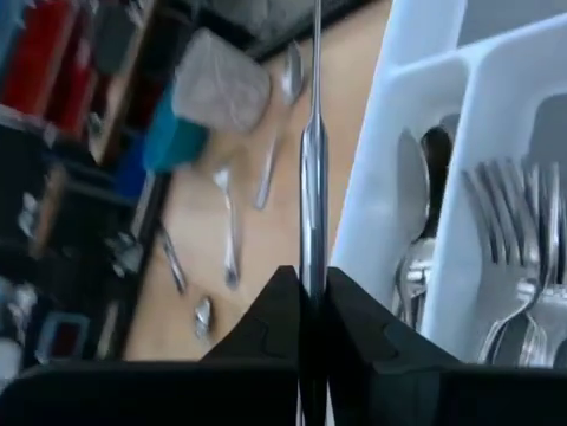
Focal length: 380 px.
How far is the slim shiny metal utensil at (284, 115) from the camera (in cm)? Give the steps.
True size ~ 16.5 cm
Edges: (266, 202), (299, 47)
Size in the image = sqrt((299 - 266)**2 + (202 - 47)**2) = 158 px
Distance = focal length * true size / size in the image = 380 * 16.5 / 158 = 39.7 cm
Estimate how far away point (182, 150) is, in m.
0.590
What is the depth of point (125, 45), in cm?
278.7
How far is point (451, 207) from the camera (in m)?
0.180
